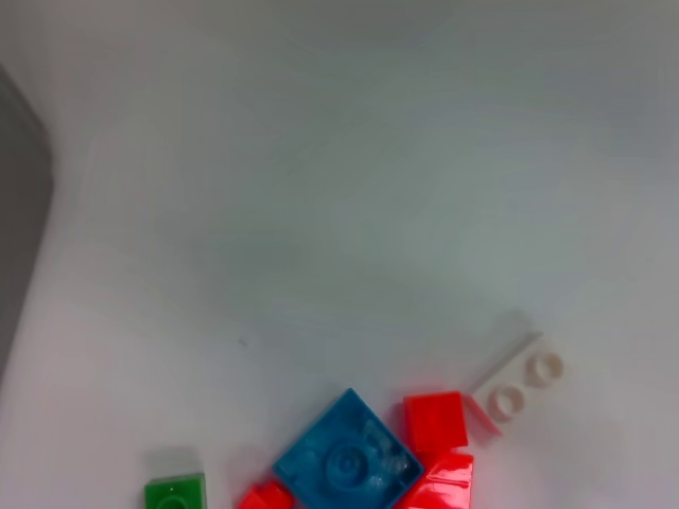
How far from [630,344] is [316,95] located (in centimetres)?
12.7

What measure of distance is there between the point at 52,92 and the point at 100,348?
3.18 inches

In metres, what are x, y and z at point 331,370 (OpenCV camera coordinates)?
(0.000, 0.034, 0.196)

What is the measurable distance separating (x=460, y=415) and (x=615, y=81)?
0.409 ft

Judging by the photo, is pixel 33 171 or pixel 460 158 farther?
pixel 460 158

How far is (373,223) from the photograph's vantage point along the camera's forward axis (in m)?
0.205

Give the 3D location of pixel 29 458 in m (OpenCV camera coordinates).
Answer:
(-0.086, 0.057, 0.184)

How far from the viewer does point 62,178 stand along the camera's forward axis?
0.198m

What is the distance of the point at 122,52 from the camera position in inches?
8.12

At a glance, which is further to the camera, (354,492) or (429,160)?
(429,160)

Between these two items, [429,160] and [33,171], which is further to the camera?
[429,160]

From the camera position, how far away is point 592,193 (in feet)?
0.698

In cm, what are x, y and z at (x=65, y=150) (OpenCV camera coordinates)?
(-8.2, -3.3, 20.0)

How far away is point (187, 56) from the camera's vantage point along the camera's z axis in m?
0.208

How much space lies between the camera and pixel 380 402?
7.72 inches

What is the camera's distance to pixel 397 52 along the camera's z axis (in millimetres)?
214

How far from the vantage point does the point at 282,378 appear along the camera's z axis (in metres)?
0.195

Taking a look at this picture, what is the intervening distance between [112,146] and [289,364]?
0.086 meters

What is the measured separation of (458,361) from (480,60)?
0.327ft

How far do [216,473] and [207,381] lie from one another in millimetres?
26

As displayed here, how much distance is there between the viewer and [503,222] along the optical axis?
0.684ft
